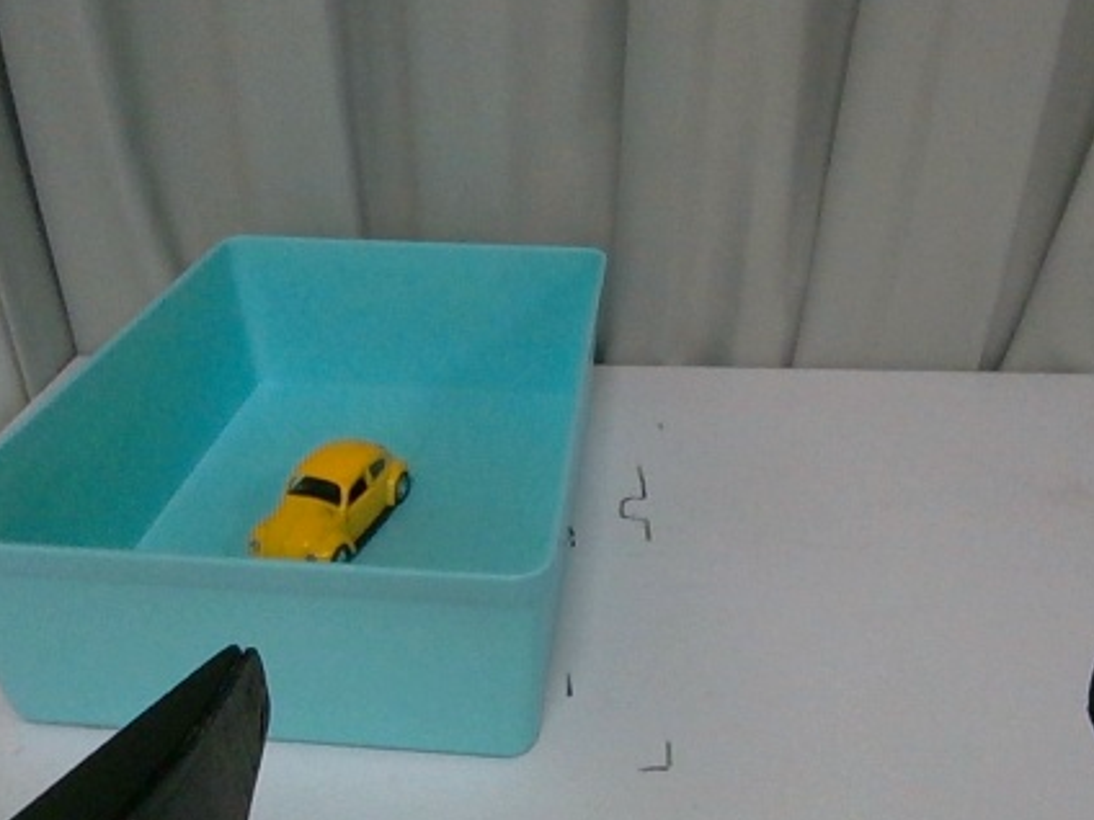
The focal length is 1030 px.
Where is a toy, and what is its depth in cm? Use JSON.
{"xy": [347, 486], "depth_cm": 49.1}
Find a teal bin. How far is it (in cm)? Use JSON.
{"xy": [248, 370], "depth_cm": 64.1}
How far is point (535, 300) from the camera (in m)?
0.615
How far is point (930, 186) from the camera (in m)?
0.598
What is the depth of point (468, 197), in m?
0.620
